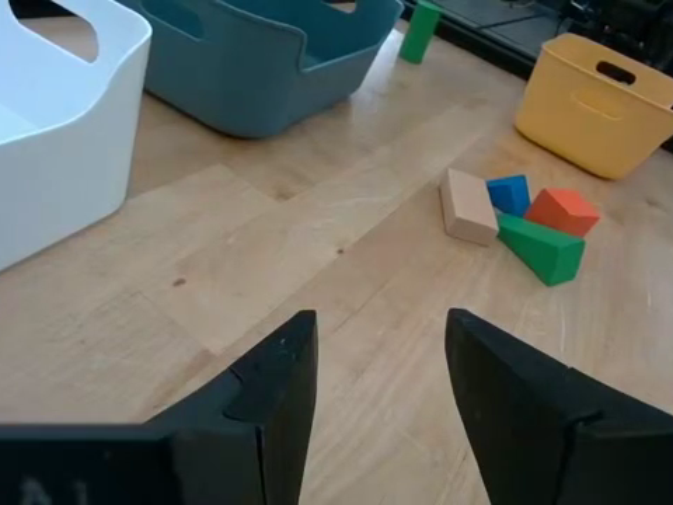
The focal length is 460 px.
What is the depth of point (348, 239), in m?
0.245
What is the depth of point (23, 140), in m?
0.144
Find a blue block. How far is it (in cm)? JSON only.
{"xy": [508, 190], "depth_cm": 31.7}
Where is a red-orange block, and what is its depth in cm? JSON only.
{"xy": [561, 209], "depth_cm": 29.1}
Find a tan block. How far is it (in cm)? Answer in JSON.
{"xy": [470, 219], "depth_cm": 27.3}
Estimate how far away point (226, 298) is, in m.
0.190
